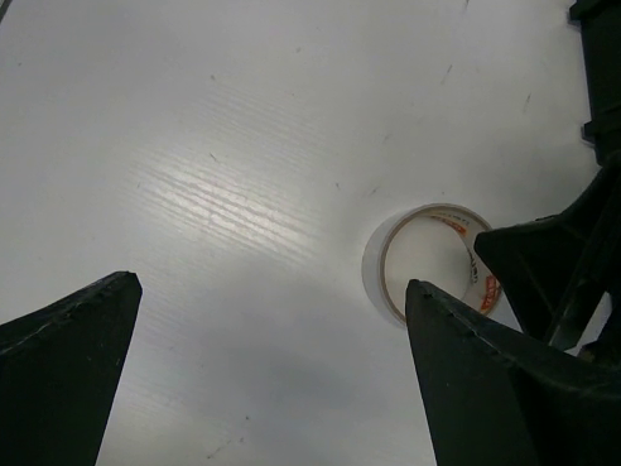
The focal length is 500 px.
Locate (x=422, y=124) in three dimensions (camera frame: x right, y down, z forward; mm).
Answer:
(81, -79, 365)

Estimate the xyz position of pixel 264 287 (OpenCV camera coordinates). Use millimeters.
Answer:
(-32, 38, 346)

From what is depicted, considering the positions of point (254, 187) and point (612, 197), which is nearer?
point (612, 197)

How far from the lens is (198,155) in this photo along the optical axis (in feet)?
1.13

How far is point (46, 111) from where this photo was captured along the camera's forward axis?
1.101 feet

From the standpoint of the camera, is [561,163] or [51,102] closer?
[51,102]

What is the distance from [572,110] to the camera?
37.8 cm

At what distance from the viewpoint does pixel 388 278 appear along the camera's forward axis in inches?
14.03

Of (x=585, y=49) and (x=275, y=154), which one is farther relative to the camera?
(x=585, y=49)

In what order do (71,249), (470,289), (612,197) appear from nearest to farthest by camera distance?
(612,197)
(71,249)
(470,289)

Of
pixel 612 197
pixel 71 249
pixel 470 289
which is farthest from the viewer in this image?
pixel 470 289

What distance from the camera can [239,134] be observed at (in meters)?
0.35

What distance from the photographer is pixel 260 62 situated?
0.35 metres

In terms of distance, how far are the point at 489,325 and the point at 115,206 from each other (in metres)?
0.29

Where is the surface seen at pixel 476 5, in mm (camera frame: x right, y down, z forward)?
(124, -170, 374)

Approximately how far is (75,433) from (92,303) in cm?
2.9

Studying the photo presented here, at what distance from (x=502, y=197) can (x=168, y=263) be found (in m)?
0.24

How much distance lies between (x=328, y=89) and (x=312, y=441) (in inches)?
9.82

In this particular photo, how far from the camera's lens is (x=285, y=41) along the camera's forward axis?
356 mm

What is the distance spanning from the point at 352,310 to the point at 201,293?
0.11 metres

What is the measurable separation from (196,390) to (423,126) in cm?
24.7

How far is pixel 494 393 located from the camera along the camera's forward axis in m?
0.09

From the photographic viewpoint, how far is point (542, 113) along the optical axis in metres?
0.38
